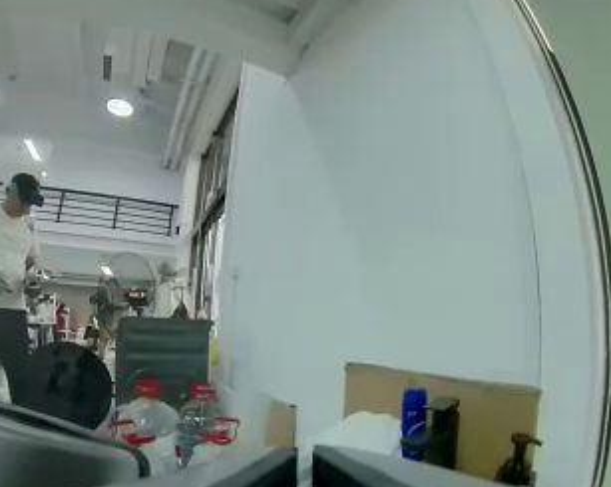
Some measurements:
Q: what depth is the surface at (534, 112) at
A) 54.3 cm
B) 104.8 cm
C) 202.6 cm
A: A) 54.3 cm
Q: what depth is the surface at (377, 42) at
A) 112.0 cm
B) 223.2 cm
C) 79.4 cm
D) 158.1 cm
A: A) 112.0 cm
Q: what depth is the surface at (329, 334) at
A) 211.0 cm
B) 105.8 cm
C) 26.6 cm
D) 53.1 cm
A: B) 105.8 cm
